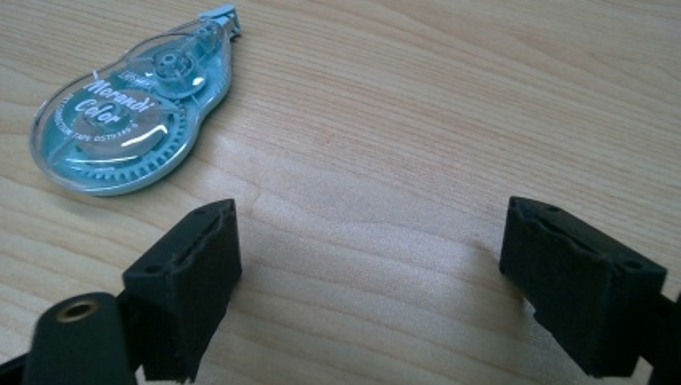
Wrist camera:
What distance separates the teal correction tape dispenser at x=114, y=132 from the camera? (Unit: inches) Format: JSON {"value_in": 4}
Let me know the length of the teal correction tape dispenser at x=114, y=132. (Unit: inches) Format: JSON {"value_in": 3}
